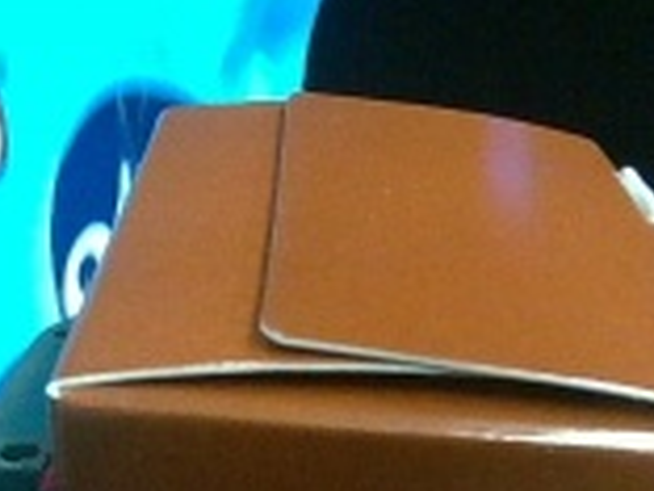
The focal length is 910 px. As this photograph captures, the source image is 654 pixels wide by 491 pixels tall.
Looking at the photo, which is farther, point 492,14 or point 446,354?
point 492,14

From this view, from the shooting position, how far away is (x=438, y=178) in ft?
0.329

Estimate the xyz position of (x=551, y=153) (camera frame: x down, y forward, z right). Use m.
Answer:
(-0.011, 0.118, 0.028)

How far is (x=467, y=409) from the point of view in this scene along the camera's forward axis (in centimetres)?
6.6

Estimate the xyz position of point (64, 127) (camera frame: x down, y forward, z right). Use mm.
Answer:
(-18, 138, -40)

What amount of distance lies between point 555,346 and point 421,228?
0.068ft

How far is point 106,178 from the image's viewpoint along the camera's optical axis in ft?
0.491

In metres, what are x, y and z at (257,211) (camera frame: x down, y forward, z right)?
(-0.003, 0.090, -0.007)

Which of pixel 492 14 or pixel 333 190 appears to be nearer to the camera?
pixel 333 190

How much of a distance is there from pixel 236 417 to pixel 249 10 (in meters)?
0.144

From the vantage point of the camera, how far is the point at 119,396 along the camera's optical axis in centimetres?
6.2

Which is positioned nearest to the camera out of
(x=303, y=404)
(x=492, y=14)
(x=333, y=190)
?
(x=303, y=404)

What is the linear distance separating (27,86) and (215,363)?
78mm

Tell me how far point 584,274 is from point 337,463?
1.28 inches

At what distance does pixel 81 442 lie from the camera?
6.3cm

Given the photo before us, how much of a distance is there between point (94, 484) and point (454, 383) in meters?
0.028

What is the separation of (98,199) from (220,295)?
0.258 feet

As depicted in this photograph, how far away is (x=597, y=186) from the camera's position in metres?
0.106

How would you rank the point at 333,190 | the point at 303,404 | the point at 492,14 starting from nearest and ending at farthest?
the point at 303,404
the point at 333,190
the point at 492,14

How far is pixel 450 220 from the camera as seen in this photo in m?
0.091

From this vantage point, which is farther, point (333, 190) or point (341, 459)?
point (333, 190)

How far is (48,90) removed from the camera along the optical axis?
13.2 centimetres

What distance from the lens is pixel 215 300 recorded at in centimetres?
7.4
